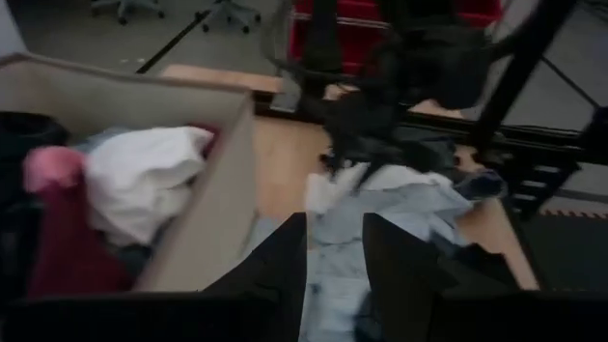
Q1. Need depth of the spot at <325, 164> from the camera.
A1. 57.6 centimeters

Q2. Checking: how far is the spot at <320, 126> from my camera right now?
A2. 66.4 centimeters

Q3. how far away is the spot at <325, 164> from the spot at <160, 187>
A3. 34.4 centimeters

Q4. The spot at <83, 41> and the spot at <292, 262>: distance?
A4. 350.9 centimeters

